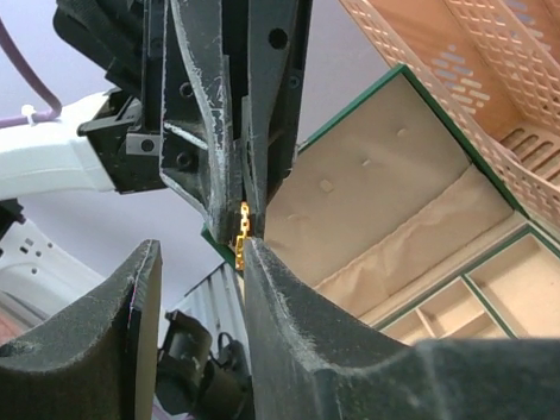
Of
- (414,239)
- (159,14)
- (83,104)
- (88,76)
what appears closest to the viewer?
(159,14)

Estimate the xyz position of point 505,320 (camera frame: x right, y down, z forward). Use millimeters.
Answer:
(174, 86, 433)

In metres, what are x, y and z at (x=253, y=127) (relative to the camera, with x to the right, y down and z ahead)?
(-0.009, -0.028, 0.176)

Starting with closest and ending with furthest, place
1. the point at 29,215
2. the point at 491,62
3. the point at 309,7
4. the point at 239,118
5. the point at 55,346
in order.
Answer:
the point at 55,346
the point at 239,118
the point at 309,7
the point at 491,62
the point at 29,215

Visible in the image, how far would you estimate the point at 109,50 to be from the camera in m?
0.29

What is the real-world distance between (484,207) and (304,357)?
0.45 meters

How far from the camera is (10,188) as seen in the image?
0.38m

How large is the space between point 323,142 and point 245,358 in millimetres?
340

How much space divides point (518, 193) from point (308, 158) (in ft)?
0.71

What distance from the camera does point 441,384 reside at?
3.4 centimetres

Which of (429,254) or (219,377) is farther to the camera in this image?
(219,377)

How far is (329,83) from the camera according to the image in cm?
78.4

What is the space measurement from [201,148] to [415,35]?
42.8 cm

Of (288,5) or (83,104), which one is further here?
(83,104)

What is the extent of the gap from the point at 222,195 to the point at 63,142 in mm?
226

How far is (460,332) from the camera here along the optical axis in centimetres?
44.3

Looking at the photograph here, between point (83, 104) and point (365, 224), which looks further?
point (365, 224)

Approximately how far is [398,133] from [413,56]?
7.5 centimetres

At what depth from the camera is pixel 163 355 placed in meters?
0.53

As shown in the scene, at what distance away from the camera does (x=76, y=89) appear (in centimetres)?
70.3

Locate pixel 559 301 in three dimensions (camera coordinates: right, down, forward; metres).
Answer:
(0.208, 0.068, 0.421)

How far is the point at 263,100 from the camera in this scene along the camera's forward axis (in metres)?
0.18

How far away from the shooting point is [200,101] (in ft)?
0.58
